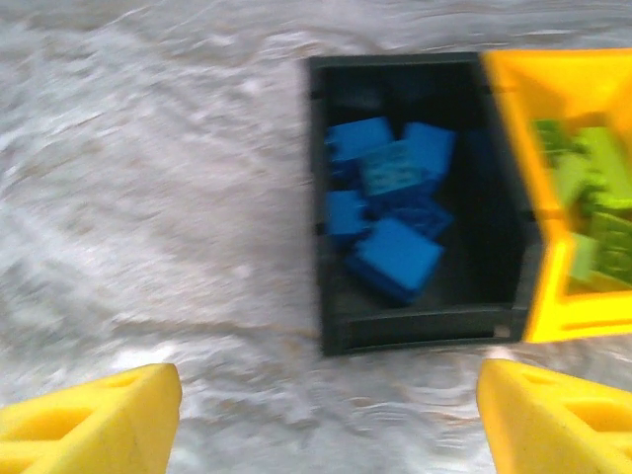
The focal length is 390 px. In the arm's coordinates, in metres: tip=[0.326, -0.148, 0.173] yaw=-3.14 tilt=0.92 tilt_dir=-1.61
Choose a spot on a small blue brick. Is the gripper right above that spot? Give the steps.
Small blue brick: pixel (396, 261)
Where the gripper would land: (314, 415)
Gap right in the image ≈ 0.047 m
Gap up in the image ≈ 0.082 m
Image right, in the arm's axes = (cos(yaw), sin(yaw)) = (cos(-3.14), sin(-3.14)) = (-1.000, -0.002)
Image up, in the arm's axes = (-sin(yaw), cos(yaw)) = (0.002, -1.000)
Move = gap right * image right + gap up * image up = 0.047 * (-1.000, -0.002) + 0.082 * (0.002, -1.000) = (-0.047, -0.082) m
Goal = tip + move = (0.326, -0.148) + (-0.047, -0.082) = (0.279, -0.230) m
Distance to move = sqrt((-0.047)^2 + (-0.082)^2) = 0.095 m
Lined up (within 0.02 m)? 0.095 >= 0.02, so no
